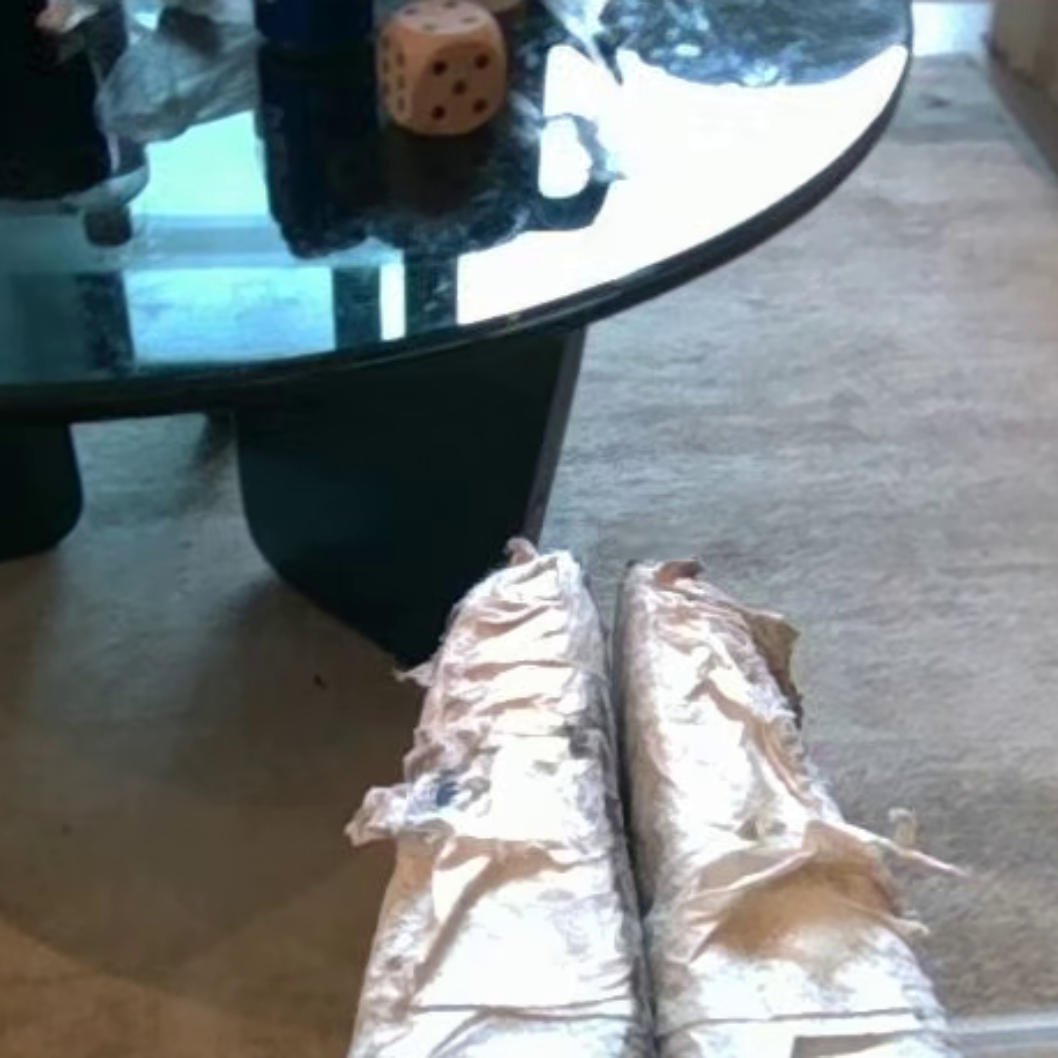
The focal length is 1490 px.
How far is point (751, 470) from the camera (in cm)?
124.9
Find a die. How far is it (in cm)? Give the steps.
Location: (444, 68)
Endpoints: (377, 66), (507, 66)
Span in pixels = 507 − 377 = 130 px
Real span ≈ 6.3 cm
Depth = focal length × real span / span in pixels = 1490 × 6.3 / 130 = 72.2 cm
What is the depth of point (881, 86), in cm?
78.2
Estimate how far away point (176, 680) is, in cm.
109.0
